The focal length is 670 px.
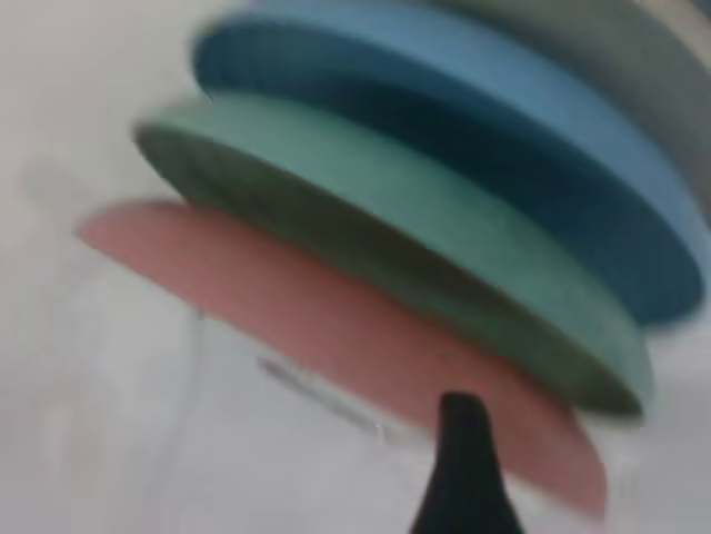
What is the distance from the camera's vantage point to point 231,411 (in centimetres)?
36.4

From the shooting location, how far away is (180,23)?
0.439 meters

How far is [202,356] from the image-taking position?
0.377 meters

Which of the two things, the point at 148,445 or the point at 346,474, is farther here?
the point at 148,445

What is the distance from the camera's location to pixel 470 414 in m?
0.113

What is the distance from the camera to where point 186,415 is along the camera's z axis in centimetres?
37.0

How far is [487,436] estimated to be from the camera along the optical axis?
107mm

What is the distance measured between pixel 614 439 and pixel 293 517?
16.0 cm

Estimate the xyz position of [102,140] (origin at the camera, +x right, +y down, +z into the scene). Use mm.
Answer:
(-156, -83, 430)

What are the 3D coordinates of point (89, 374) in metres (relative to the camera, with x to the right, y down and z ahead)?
(-0.150, 0.058, 0.391)

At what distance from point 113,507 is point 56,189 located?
0.198 m

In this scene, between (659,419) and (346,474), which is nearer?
(659,419)

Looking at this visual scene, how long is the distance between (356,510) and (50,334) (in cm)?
20.9

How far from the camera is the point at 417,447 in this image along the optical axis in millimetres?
336

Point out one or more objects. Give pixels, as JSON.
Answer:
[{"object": "green plate", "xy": [389, 234]}, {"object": "pink plate", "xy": [334, 323]}]

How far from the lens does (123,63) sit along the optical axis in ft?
1.447

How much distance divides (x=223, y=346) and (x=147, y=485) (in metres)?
0.084

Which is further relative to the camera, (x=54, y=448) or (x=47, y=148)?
(x=47, y=148)
